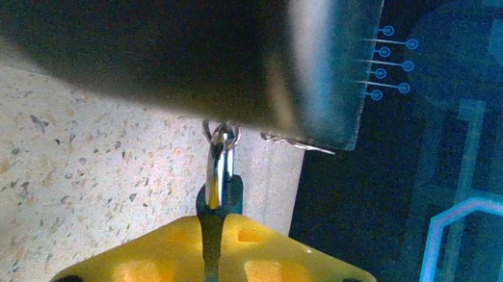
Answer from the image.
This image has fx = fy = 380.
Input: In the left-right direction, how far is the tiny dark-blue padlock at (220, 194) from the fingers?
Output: 0.2 cm to the right
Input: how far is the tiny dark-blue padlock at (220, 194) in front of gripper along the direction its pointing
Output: 0.7 cm
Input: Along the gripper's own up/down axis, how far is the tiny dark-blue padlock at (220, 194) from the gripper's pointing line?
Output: 0.8 cm up
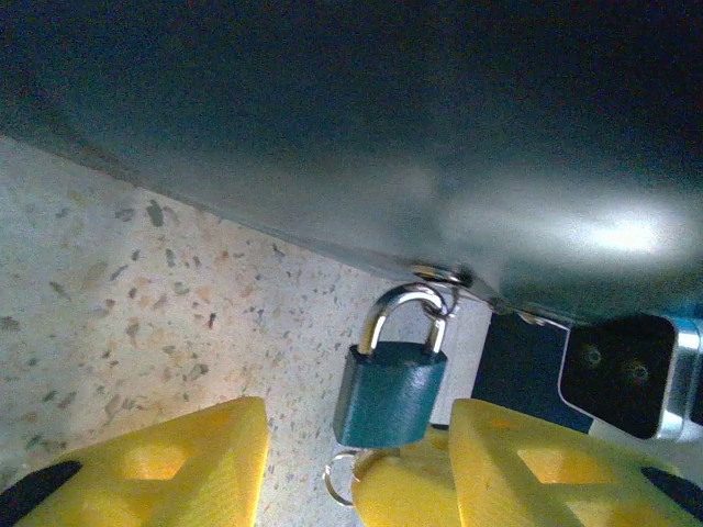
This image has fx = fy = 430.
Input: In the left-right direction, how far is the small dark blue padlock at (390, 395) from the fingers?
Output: 0.7 cm to the right
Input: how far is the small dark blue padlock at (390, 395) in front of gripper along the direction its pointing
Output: 0.5 cm
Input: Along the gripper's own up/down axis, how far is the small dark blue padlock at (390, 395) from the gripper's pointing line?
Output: 0.2 cm up
